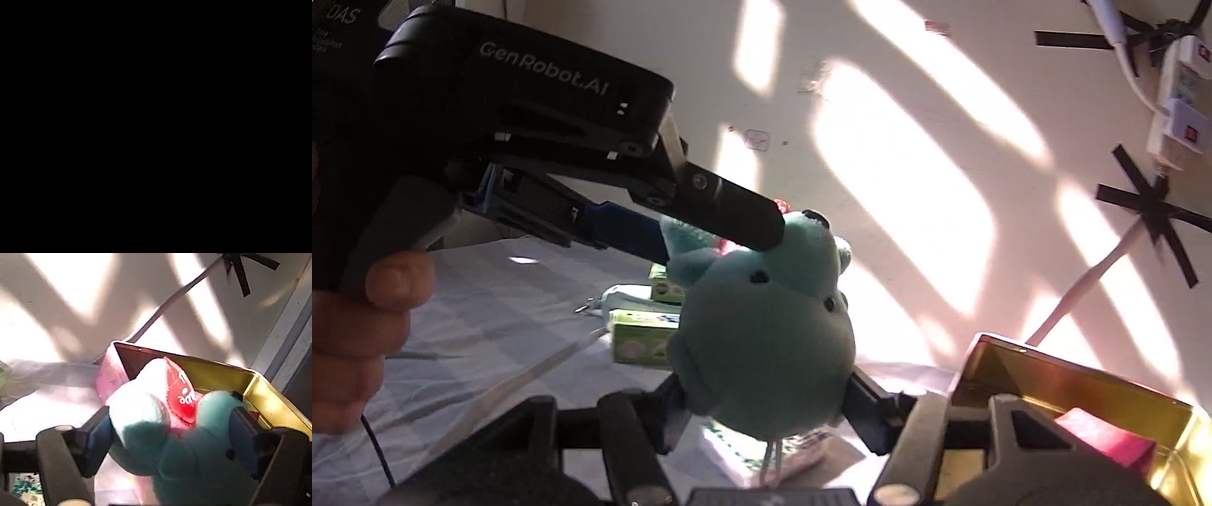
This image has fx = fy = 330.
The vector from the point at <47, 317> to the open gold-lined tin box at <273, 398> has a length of 39.9 centimeters.
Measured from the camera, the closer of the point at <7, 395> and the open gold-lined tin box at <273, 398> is the point at <7, 395>.
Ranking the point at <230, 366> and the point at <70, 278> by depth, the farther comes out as the point at <230, 366>.
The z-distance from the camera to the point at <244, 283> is 59.9 centimeters.
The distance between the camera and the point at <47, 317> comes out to 44.7 centimeters.
